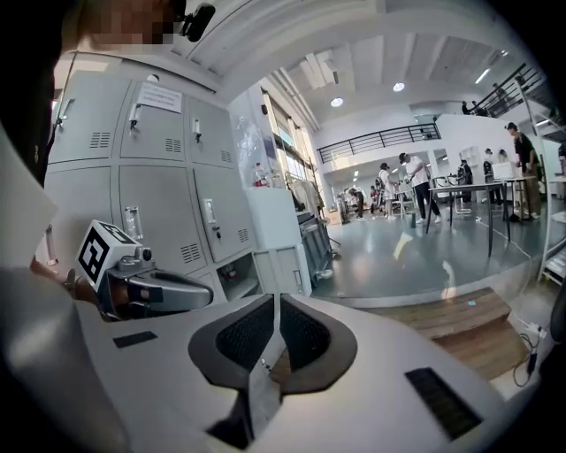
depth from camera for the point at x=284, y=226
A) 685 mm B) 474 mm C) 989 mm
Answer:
C) 989 mm
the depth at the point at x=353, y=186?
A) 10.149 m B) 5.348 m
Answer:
B) 5.348 m
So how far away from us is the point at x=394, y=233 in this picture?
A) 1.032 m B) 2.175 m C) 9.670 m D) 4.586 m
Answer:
B) 2.175 m
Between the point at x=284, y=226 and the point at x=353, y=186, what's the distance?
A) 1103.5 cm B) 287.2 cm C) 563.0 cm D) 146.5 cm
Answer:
C) 563.0 cm
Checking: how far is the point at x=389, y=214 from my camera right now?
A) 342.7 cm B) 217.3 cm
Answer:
A) 342.7 cm
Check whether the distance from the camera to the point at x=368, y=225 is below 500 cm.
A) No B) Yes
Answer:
B) Yes
